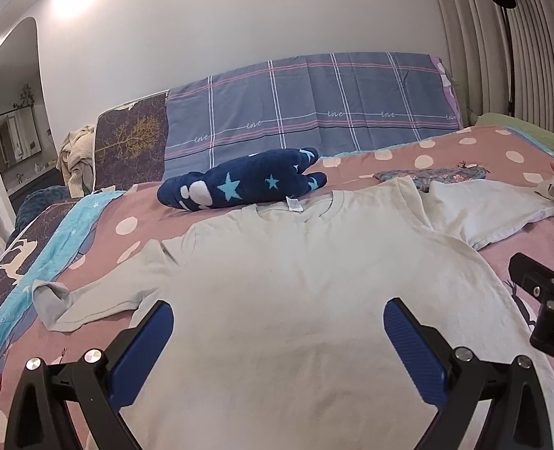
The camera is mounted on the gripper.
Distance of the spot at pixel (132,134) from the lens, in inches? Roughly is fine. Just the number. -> 43
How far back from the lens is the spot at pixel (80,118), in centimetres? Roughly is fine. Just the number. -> 116
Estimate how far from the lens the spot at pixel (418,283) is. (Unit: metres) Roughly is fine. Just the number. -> 0.24
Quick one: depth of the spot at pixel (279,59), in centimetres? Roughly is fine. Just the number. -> 104
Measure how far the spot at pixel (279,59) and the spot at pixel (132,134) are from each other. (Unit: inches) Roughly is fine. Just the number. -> 32
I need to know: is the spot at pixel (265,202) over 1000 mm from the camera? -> no
